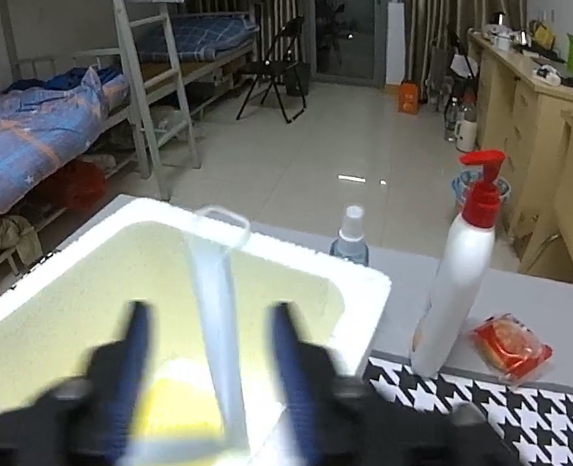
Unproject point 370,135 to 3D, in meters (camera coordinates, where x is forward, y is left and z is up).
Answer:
(2.552, -0.567, 0.626)

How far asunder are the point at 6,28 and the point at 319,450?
264.7 centimetres

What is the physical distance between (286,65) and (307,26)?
2.837 feet

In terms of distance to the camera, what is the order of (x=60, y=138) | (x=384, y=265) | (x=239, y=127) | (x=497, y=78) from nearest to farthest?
(x=384, y=265), (x=60, y=138), (x=497, y=78), (x=239, y=127)

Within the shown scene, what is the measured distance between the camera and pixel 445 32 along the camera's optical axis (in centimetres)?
286.5

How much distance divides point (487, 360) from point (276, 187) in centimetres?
171.7

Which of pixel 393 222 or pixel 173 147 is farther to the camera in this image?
pixel 173 147

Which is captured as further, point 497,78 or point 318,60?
point 318,60

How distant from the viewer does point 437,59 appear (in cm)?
261.8

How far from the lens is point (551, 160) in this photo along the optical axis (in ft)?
4.42

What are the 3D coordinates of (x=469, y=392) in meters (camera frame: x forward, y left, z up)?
(0.302, -0.164, -0.136)

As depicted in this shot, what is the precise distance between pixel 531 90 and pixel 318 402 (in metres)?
1.77

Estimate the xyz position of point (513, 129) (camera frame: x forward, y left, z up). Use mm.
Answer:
(1633, -1102, 458)

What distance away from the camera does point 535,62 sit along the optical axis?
1.72 meters

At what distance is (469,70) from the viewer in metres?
2.40

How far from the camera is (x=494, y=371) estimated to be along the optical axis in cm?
31.7

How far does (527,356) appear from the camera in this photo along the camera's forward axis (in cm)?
29.8

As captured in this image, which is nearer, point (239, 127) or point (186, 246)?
point (186, 246)

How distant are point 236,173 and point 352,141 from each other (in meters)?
0.82

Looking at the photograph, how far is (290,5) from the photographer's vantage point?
3.14 meters

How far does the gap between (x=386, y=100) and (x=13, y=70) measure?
2.87 meters

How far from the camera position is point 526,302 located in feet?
1.25

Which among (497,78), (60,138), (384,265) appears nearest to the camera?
(384,265)
